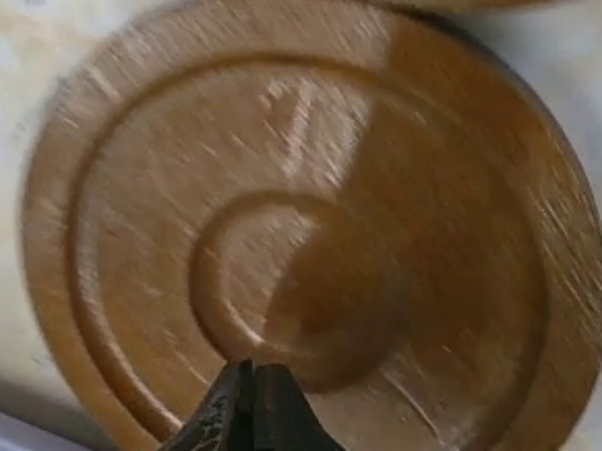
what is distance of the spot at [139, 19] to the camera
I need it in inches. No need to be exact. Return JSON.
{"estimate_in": 6}
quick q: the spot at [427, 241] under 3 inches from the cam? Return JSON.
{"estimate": false}
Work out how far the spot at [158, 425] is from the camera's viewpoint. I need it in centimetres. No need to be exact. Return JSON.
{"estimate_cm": 17}
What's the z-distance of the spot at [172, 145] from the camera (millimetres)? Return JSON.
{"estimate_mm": 143}
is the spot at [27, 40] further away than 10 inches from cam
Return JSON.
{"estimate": false}
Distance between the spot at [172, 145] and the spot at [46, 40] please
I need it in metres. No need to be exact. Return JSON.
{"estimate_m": 0.03}
